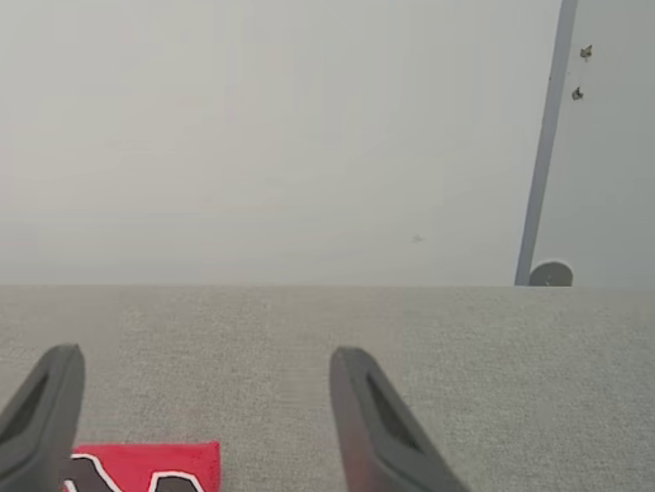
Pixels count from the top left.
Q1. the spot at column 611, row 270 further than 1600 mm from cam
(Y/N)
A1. N

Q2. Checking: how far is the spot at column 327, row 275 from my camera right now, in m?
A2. 0.679 m

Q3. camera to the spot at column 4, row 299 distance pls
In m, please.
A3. 0.454 m

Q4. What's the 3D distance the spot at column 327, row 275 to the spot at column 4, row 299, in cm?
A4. 33.8 cm

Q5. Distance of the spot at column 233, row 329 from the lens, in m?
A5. 0.403 m

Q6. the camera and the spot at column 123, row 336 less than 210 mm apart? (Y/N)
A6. N

